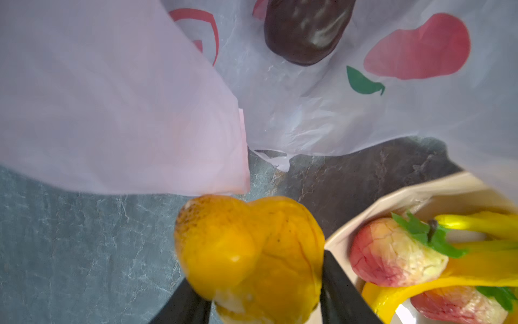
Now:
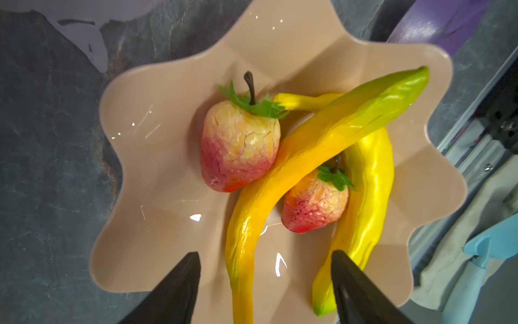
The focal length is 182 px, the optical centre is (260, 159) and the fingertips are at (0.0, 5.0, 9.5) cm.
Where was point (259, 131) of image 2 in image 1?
[435, 263]
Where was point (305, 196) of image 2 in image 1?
[457, 301]
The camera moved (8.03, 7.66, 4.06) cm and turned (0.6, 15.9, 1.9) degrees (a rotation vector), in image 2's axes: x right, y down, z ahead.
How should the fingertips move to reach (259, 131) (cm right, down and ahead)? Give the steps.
Match in image 1: (435, 263)
Lens distortion: small, but non-square pixels can throw off triangulation
Depth by eye ≈ 10.3 cm
Right of the camera = (x - centre x) × depth / focal length = (259 - 260) × 10.3 / 182 = -0.1 cm
Down from the camera = (y - centre y) × depth / focal length = (131 - 159) × 10.3 / 182 = -1.6 cm
From the fingertips = (right, down, depth) - fingertips = (-0.1, -1.6, 10.3) - (0.0, 5.0, 9.5) = (-0.1, -6.6, 0.8) cm
Would closing now pinch that exact spot? no
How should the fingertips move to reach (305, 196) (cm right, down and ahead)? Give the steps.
Match in image 1: (457, 301)
Lens distortion: small, but non-square pixels can throw off triangulation
Depth by eye ≈ 14.0 cm
Right of the camera ≈ 3.5 cm
Down from the camera ≈ 2.6 cm
From the fingertips = (right, down, depth) - fingertips = (3.5, 2.6, 14.0) - (0.0, 5.0, 9.5) = (3.5, -2.4, 4.5) cm
Would closing now pinch that exact spot? no
